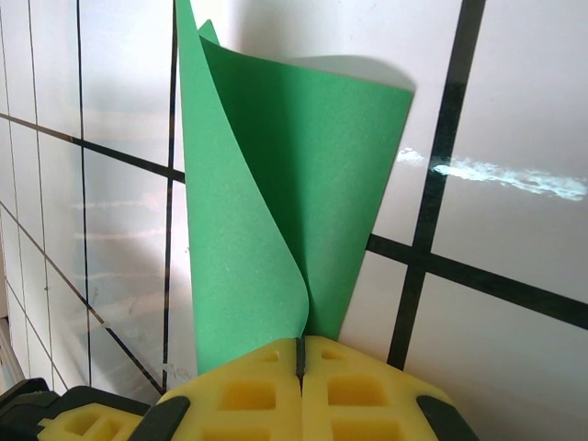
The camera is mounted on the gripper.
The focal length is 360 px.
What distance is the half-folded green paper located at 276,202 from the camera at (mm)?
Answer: 91mm
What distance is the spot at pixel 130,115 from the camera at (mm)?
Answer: 155mm
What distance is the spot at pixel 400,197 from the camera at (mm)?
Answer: 74mm
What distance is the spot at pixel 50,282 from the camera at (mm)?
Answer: 290mm
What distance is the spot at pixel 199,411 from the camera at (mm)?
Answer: 60mm
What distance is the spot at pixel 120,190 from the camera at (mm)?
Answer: 171mm
